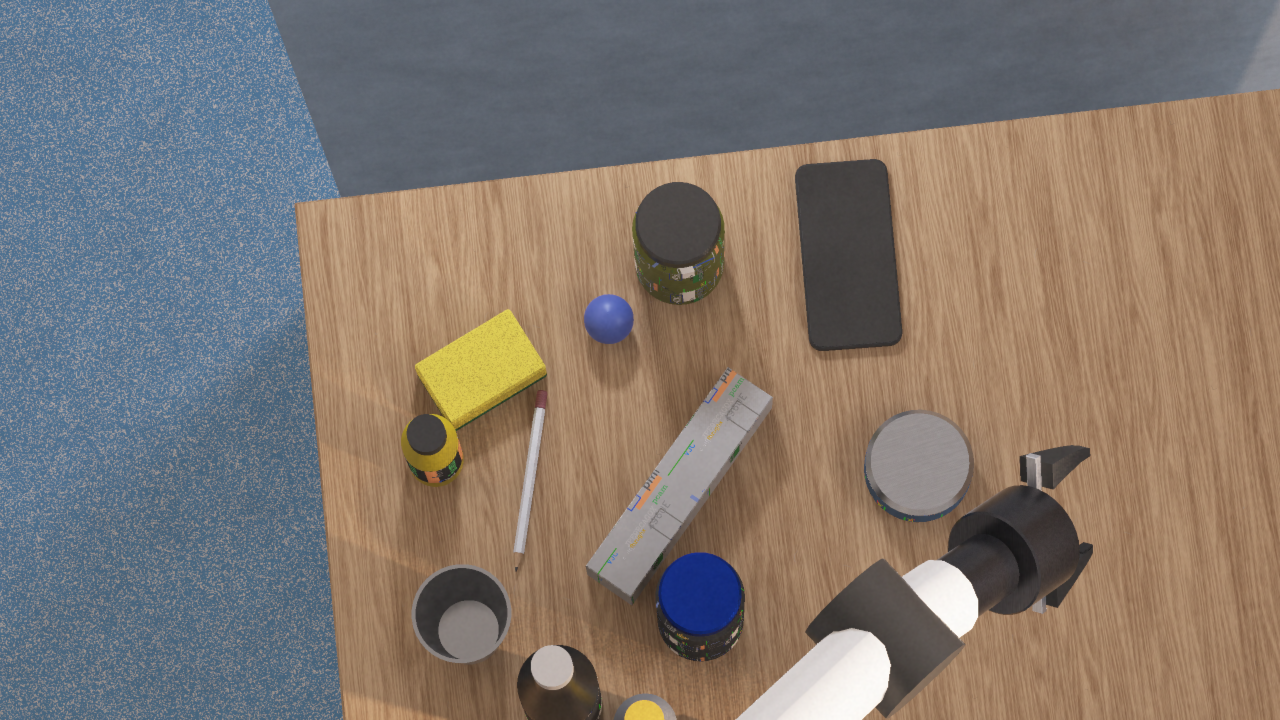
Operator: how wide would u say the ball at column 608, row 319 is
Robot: 4 cm
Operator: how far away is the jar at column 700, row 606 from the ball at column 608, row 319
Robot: 27 cm
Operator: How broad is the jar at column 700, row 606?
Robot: 7 cm
